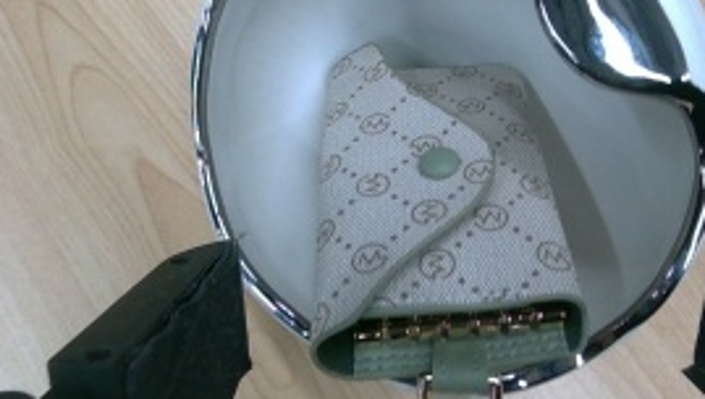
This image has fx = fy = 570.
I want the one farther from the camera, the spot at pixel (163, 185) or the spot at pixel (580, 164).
spot at pixel (163, 185)

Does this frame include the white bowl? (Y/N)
Y

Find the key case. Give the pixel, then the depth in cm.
(444, 234), 13.2cm

